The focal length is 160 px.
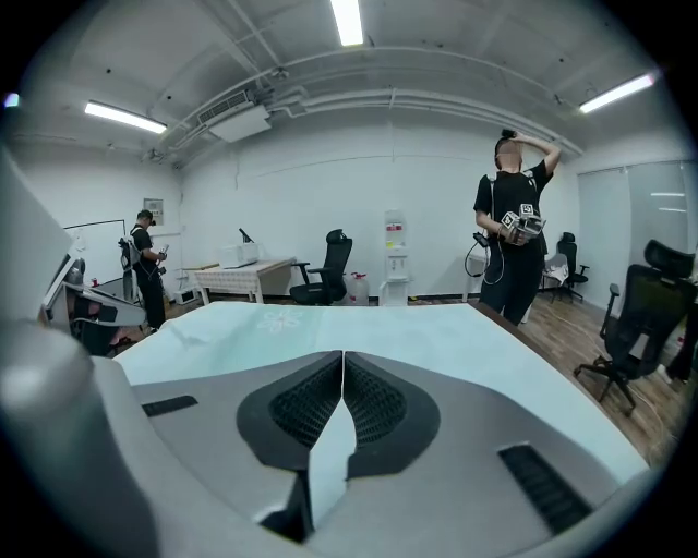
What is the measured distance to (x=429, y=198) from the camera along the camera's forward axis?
1999 mm

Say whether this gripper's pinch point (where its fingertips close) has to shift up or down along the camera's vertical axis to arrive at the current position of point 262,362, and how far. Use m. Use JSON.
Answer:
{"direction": "down", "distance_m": 0.147}

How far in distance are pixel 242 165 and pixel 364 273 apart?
107.10 inches

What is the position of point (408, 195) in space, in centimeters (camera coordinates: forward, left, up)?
(203.2, -83.4, 107.0)

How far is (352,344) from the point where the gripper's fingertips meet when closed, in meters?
0.303

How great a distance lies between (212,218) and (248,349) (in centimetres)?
334.8

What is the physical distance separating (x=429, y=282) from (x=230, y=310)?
2.374 metres

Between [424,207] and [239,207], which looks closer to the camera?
[424,207]

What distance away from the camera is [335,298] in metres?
1.681

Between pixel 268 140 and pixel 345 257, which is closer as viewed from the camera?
pixel 345 257

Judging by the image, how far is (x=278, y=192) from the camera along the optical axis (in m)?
2.252

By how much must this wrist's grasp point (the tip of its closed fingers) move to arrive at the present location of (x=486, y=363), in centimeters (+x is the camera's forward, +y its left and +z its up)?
(15.3, -30.1, -13.3)

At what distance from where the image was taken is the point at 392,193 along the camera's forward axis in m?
2.057

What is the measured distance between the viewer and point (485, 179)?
75.4cm

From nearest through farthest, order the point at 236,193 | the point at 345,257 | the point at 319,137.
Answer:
the point at 345,257
the point at 319,137
the point at 236,193

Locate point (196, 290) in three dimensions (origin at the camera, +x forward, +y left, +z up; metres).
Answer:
(2.534, 2.889, -0.305)

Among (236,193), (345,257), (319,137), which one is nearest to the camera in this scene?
(345,257)

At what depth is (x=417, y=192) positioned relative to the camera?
2.003 meters

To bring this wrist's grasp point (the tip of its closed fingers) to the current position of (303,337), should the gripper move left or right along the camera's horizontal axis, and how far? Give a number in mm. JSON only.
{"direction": "left", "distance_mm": 109}

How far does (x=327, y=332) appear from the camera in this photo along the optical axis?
43.9 centimetres

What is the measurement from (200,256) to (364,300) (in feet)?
11.031

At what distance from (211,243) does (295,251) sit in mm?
1839

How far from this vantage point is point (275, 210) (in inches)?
91.43

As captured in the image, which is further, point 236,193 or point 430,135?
point 236,193

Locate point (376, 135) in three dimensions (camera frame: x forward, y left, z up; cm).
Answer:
(188.7, -42.0, 194.5)

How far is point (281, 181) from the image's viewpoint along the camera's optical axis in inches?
86.96

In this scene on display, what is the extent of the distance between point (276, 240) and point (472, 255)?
112.29 inches
